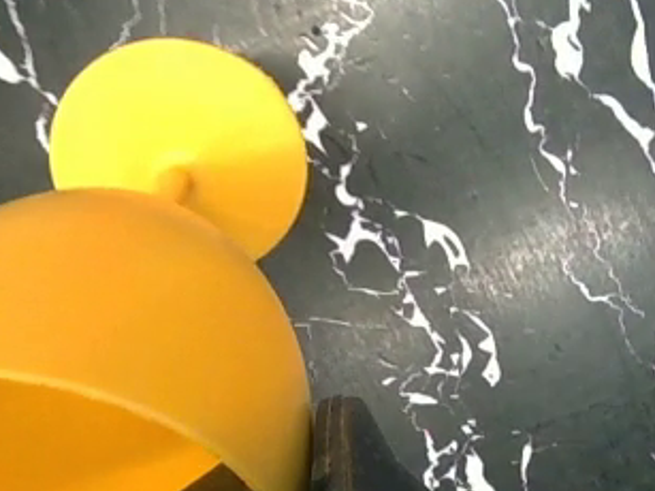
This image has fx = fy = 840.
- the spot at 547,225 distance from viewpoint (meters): 0.345
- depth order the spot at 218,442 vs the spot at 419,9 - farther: spot at 419,9
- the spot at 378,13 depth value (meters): 0.333
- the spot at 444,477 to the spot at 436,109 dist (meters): 0.161
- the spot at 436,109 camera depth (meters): 0.339
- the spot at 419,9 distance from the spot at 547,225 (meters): 0.100
